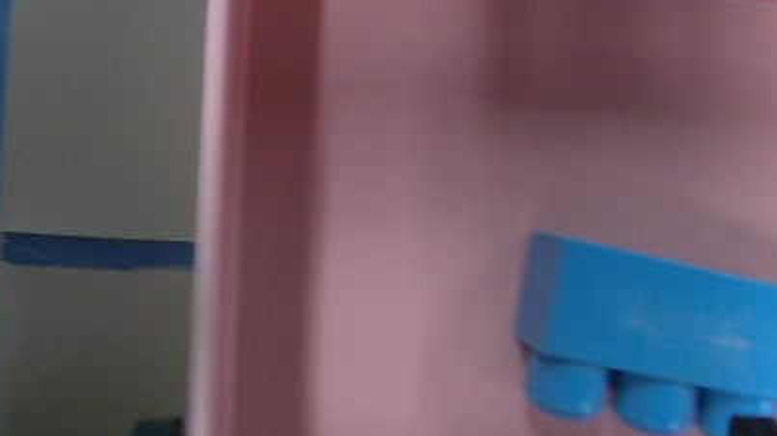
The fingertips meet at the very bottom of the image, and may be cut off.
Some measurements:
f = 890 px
distance left right from fingers to the blue block at (708, 346) in inches? Answer: 3.6 right
find the forward offset of the blue block at (708, 346) from the fingertips along the tool axis
(Unit: inches) Just the number. Answer: 5.2
